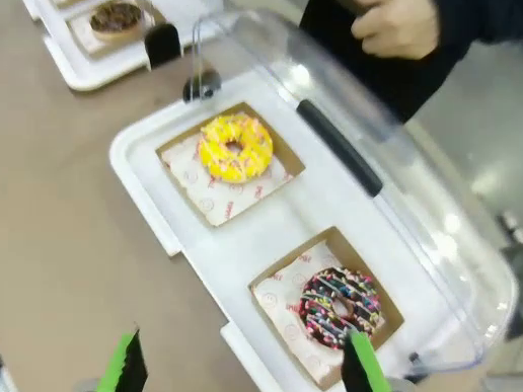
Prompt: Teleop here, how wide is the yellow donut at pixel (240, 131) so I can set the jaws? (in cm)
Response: 9.4 cm

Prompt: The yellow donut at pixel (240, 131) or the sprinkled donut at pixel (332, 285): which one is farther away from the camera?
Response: the yellow donut

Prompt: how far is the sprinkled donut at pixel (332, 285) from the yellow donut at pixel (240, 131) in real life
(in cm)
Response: 22.3 cm

